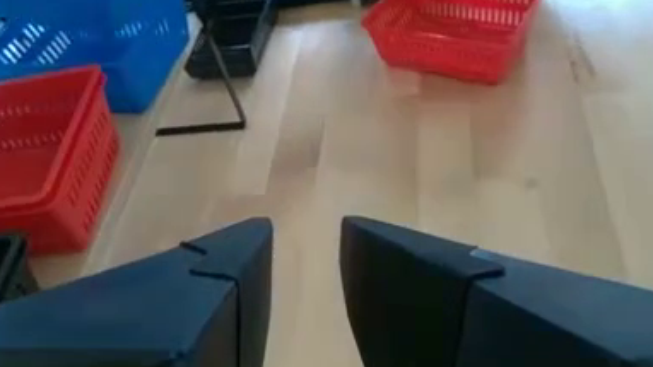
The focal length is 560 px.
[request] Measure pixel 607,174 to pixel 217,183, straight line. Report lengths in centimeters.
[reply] Somewhere around 36.0 cm.
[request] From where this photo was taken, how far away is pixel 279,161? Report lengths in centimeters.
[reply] I'd say 58.7 cm.
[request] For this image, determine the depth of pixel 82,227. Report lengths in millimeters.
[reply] 318 mm or so.
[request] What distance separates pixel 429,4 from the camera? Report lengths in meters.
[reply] 0.675 m.
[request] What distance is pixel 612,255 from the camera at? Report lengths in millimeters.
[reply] Approximately 446 mm.
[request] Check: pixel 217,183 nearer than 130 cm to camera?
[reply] Yes
